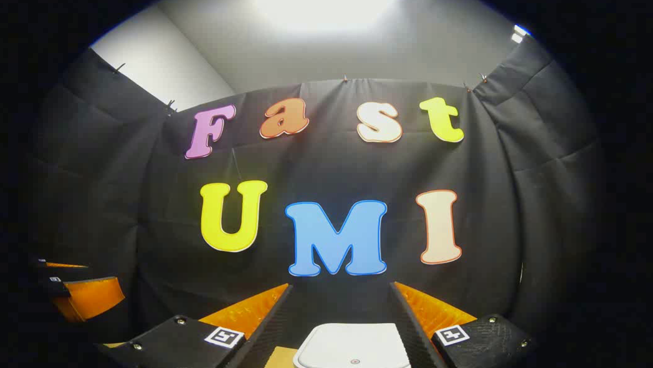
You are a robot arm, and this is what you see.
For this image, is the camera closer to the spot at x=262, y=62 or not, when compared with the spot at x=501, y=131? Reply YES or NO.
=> NO
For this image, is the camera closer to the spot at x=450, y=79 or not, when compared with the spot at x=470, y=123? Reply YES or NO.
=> NO
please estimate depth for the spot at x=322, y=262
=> approx. 61.6 centimetres
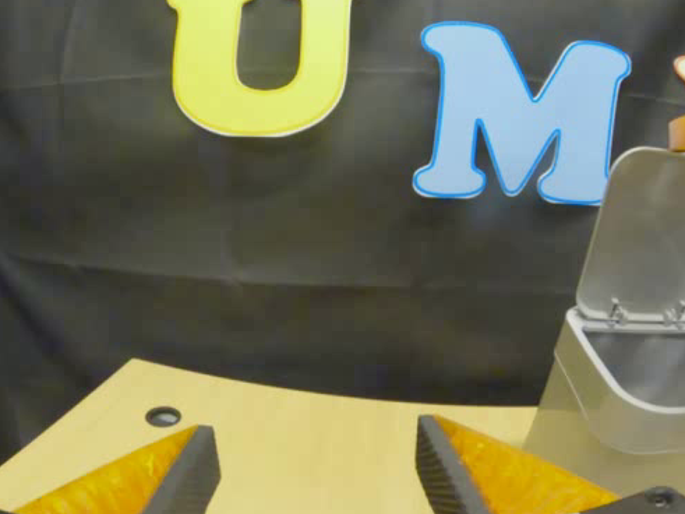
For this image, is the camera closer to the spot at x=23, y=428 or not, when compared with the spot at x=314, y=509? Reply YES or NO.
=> NO
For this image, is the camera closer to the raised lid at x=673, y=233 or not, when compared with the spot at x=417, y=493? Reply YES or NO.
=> YES
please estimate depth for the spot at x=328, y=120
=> approx. 67.6 centimetres
